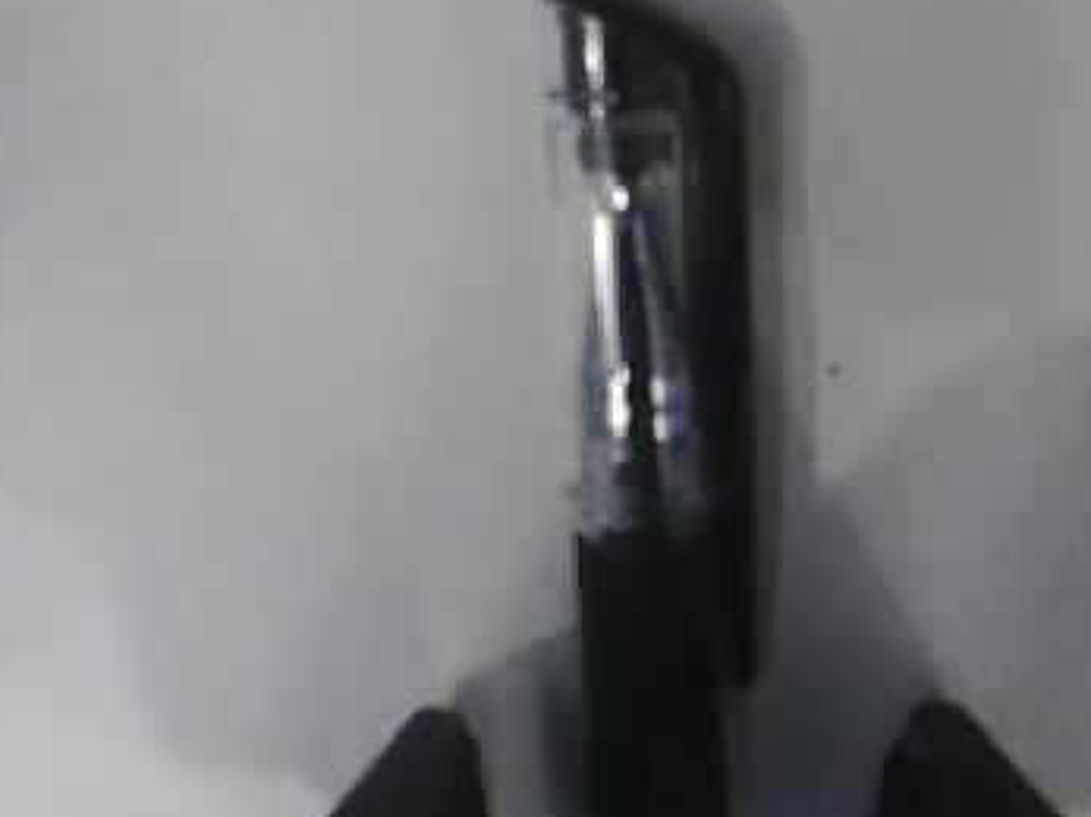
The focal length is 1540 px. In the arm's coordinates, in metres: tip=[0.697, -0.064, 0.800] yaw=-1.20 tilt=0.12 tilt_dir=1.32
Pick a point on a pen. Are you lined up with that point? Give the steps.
Pen: at (658, 680)
Going straight down, the gripper lands at: (673, 749)
Gap right in the picture ≈ 0.000 m
Gap up in the picture ≈ 0.011 m
Picture right, in the arm's axes = (cos(yaw), sin(yaw)) = (cos(-1.20), sin(-1.20)) = (0.362, -0.932)
Picture up, in the arm's axes = (-sin(yaw), cos(yaw)) = (0.932, 0.362)
Move = gap right · picture right + gap up · picture up = 0.000 · (0.362, -0.932) + 0.011 · (0.932, 0.362) = (0.010, 0.004) m
New position = tip + move = (0.697, -0.064) + (0.010, 0.004) = (0.707, -0.060) m
Distance to move = √(0.010² + 0.004²) = 0.011 m
Lined up (within 0.02 m)? 0.011 < 0.02, so yes
